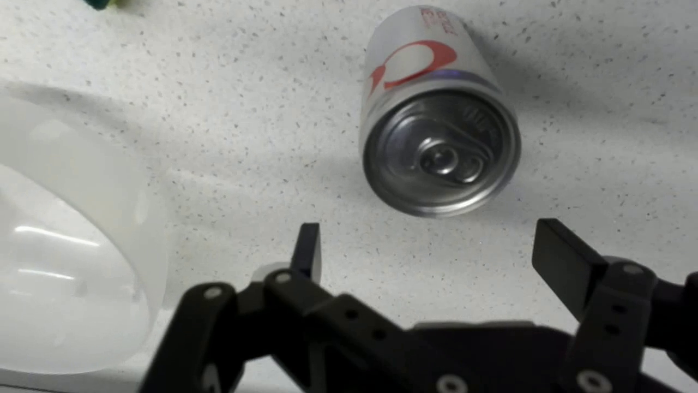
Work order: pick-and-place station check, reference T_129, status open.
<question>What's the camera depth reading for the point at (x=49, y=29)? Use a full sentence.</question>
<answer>The point at (x=49, y=29) is at a depth of 8.7 inches.</answer>
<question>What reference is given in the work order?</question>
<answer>The reference in the work order is T_129.</answer>
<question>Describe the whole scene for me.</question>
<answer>A white and red can lies on a pale speckled surface, with its silver top facing the camera. A translucent whitish bowl sits at the left, and a small dark green object is partly visible at the top edge. The black fingers of a gripper reach in from the bottom.</answer>
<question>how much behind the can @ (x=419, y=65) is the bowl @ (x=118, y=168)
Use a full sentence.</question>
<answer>The distance from the camera to the bowl @ (x=118, y=168) exceeds that to the can @ (x=419, y=65) by 3.3 inches.</answer>
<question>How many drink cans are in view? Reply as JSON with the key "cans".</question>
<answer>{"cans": 1}</answer>
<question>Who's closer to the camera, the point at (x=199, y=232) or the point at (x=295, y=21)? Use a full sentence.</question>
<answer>Of the point at (x=199, y=232) and the point at (x=295, y=21), the camera is closer to the point at (x=295, y=21).</answer>
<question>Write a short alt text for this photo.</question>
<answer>A black gripper over a speckled white surface with a can and a translucent bowl.</answer>
